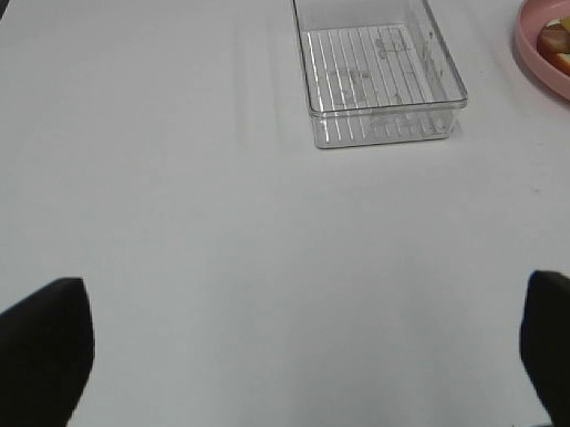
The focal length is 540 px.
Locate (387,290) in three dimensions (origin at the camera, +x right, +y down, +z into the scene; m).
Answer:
(0.074, 0.055, 0.393)

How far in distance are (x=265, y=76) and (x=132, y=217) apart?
0.643 feet

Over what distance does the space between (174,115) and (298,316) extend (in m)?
0.232

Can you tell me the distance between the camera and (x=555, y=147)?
468 millimetres

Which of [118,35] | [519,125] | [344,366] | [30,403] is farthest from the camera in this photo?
[118,35]

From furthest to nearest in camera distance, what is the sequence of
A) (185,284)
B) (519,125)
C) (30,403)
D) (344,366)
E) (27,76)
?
1. (27,76)
2. (519,125)
3. (185,284)
4. (344,366)
5. (30,403)

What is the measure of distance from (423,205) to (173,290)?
0.204 meters

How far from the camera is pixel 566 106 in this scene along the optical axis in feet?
1.628

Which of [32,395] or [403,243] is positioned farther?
[403,243]

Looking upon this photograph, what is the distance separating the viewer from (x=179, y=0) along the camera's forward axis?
61.8cm

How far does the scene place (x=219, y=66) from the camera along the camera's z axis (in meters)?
0.547

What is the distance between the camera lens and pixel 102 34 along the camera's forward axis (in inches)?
23.00

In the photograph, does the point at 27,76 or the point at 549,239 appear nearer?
the point at 549,239

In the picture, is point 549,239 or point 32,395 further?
point 549,239

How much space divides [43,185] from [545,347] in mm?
435

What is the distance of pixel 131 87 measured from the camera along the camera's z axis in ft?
1.746

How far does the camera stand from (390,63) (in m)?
0.542

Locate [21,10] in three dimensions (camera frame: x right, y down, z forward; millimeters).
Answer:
(-296, -229, 616)

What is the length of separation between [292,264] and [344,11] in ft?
1.001

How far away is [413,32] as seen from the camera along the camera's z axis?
21.89 inches

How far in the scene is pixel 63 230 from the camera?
1.430ft

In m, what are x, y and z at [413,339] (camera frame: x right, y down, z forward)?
(0.086, 0.084, 0.372)

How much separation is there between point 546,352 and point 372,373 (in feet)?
0.848
